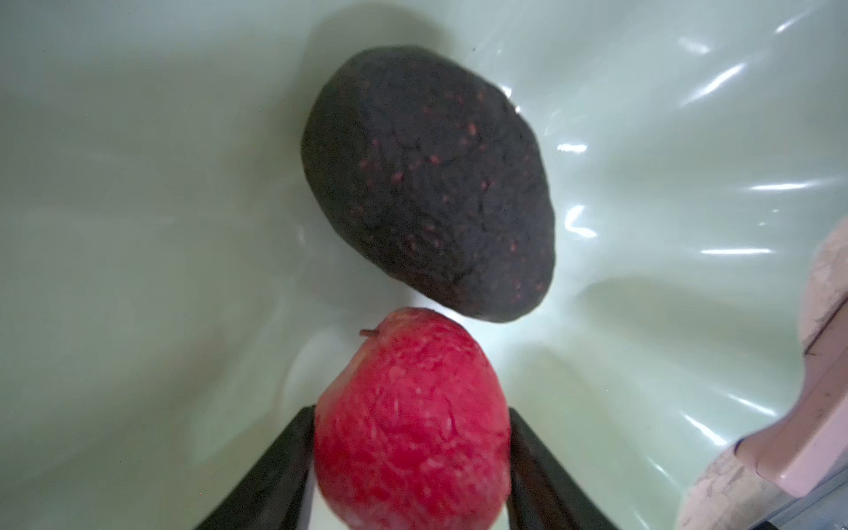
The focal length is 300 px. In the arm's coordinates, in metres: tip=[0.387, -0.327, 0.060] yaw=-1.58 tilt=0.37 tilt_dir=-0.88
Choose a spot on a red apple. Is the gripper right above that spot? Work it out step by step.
Red apple: at (413, 426)
Spot straight below the gripper: (405, 427)
Offset right in the picture ~ -0.004 m
Offset up in the picture ~ 0.018 m
Picture right, in the arm's axes = (cos(yaw), sin(yaw)) = (cos(-1.58), sin(-1.58)) = (-0.009, -1.000)
Picture up, in the arm's axes = (-sin(yaw), cos(yaw)) = (1.000, -0.009)
Move = offset right * picture right + offset up * picture up = -0.004 * (-0.009, -1.000) + 0.018 * (1.000, -0.009) = (0.018, 0.004) m
Goal = tip + move = (0.387, -0.327) + (0.018, 0.004) = (0.405, -0.323) m
Distance to move = sqrt(0.018**2 + 0.004**2) = 0.018 m
Lined up (within 0.02 m)? 0.018 < 0.02, so yes
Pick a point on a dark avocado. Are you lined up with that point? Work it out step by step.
Dark avocado: at (426, 183)
Spot straight below the gripper: (405, 427)
Offset right in the picture ~ 0.001 m
Offset up in the picture ~ 0.071 m
Picture right, in the arm's axes = (cos(yaw), sin(yaw)) = (cos(-1.58), sin(-1.58)) = (-0.009, -1.000)
Picture up, in the arm's axes = (-sin(yaw), cos(yaw)) = (1.000, -0.009)
Move = offset right * picture right + offset up * picture up = 0.001 * (-0.009, -1.000) + 0.071 * (1.000, -0.009) = (0.071, -0.002) m
Goal = tip + move = (0.387, -0.327) + (0.071, -0.002) = (0.458, -0.329) m
Distance to move = sqrt(0.071**2 + (-0.002)**2) = 0.071 m
Lined up (within 0.02 m)? 0.071 >= 0.02, so no
